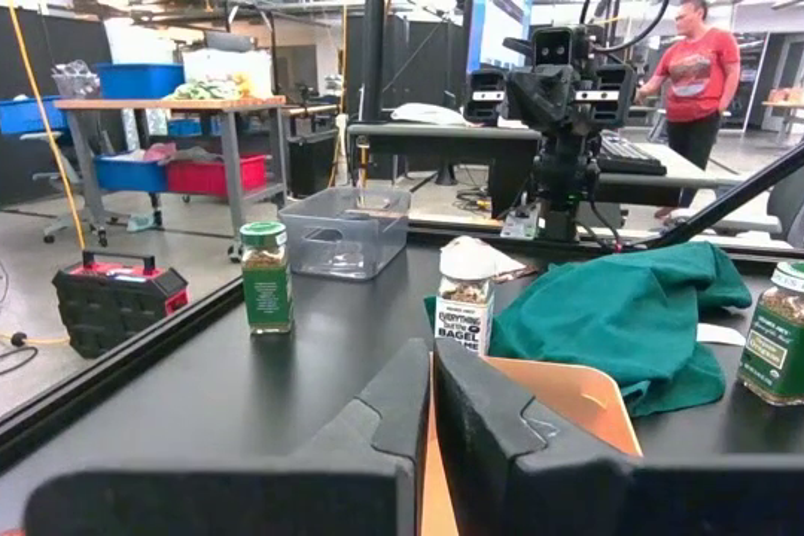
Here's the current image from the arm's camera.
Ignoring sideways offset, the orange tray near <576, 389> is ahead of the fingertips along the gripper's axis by 6.5 inches.
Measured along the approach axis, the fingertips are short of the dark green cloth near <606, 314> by 11.7 inches.
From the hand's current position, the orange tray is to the right.
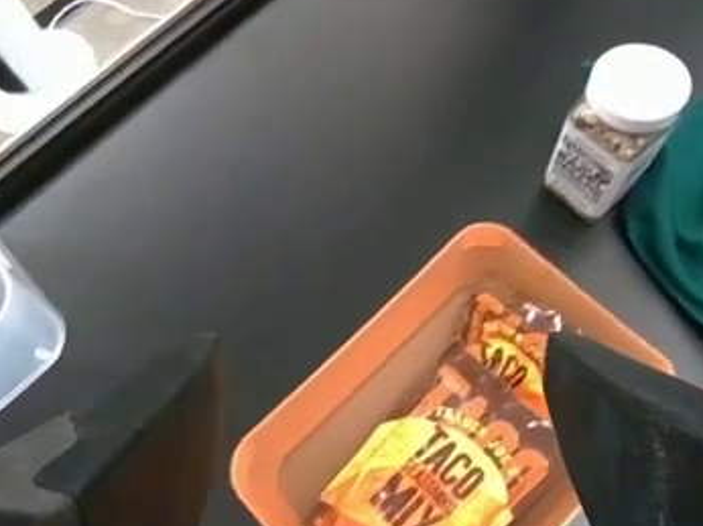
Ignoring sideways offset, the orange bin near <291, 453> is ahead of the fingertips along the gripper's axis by 7.8 inches.
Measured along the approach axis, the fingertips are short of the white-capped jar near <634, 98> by 8.9 inches.
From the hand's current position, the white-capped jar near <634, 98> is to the right.
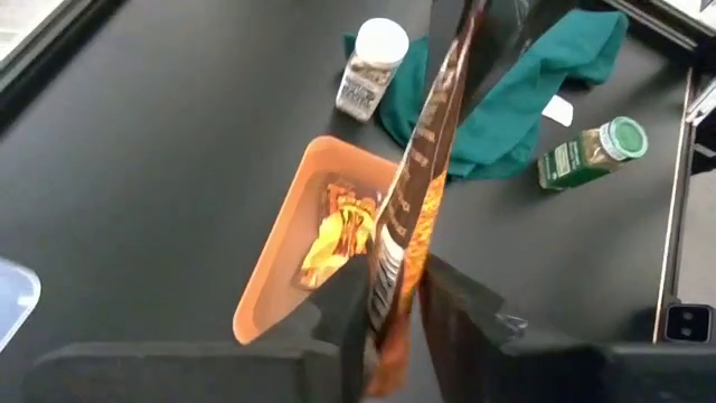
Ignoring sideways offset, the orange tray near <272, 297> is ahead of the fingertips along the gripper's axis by 7.2 inches.
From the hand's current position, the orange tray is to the left.
